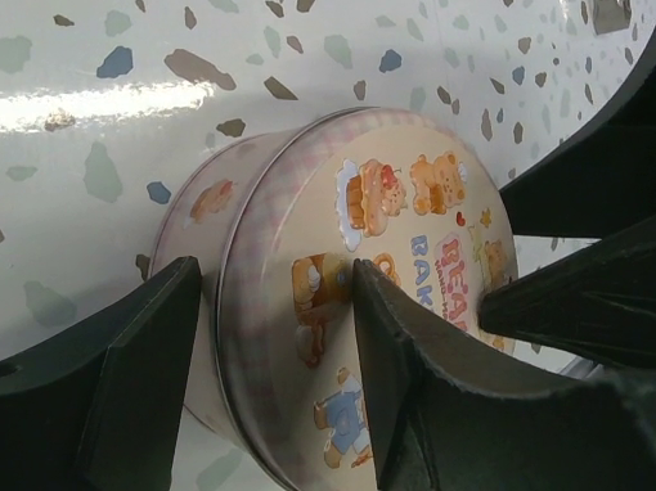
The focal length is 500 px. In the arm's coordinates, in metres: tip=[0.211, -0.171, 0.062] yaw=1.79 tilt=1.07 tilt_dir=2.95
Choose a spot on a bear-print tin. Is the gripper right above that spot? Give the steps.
Bear-print tin: at (374, 183)
Going straight down, the gripper lands at: (273, 269)
Error right in the picture ≈ 0.029 m
Error up in the picture ≈ 0.026 m
Picture right, in the arm's axes = (cos(yaw), sin(yaw)) = (cos(1.79), sin(1.79)) = (-0.217, 0.976)
Picture up, in the arm's axes = (-sin(yaw), cos(yaw)) = (-0.976, -0.217)
Move = error right × picture right + error up × picture up = 0.029 × (-0.217, 0.976) + 0.026 × (-0.976, -0.217) = (-0.032, 0.023) m
Goal = tip + move = (0.211, -0.171) + (-0.032, 0.023) = (0.179, -0.148) m
Length of the move = √((-0.032)² + 0.023²) = 0.039 m
Lined up (within 0.02 m)? 0.039 ≥ 0.02, so no
